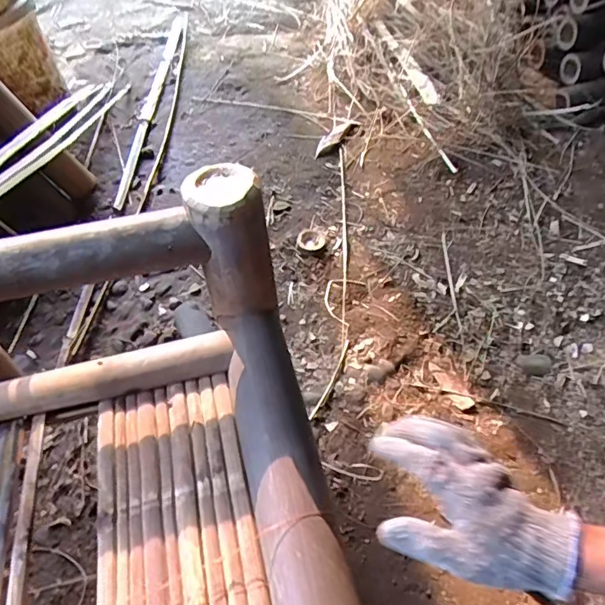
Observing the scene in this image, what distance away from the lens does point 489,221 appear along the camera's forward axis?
113.7 cm

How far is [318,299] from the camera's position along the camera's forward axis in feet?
3.309

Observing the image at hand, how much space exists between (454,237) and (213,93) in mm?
876

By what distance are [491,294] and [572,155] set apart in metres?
0.524

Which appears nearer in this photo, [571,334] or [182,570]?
[182,570]

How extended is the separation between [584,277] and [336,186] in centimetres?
58.5

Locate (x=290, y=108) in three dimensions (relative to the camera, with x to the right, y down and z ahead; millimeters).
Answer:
(-34, -553, 1411)

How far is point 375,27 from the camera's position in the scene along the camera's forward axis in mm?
1491

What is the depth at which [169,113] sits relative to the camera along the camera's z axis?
142.3 centimetres

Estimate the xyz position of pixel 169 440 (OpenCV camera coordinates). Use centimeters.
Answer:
(-13.4, 13.9, 49.8)

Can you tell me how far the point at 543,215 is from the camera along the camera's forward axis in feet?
3.743

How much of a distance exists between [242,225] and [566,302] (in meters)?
0.777

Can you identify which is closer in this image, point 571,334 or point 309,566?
point 309,566

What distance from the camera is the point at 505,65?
1.344 m

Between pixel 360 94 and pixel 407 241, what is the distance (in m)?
0.561

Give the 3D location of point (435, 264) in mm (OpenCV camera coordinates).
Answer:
(284, -81, 1056)

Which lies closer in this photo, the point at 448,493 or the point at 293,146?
the point at 448,493

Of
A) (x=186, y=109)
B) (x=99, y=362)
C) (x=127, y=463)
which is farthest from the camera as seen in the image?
(x=186, y=109)

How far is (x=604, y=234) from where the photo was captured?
1.090 meters

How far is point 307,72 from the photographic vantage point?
4.995 feet

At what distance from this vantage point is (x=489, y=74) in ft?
4.284

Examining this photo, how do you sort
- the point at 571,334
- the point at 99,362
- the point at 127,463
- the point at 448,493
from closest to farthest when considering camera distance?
the point at 448,493
the point at 127,463
the point at 99,362
the point at 571,334

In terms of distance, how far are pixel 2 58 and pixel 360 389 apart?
45.63 inches
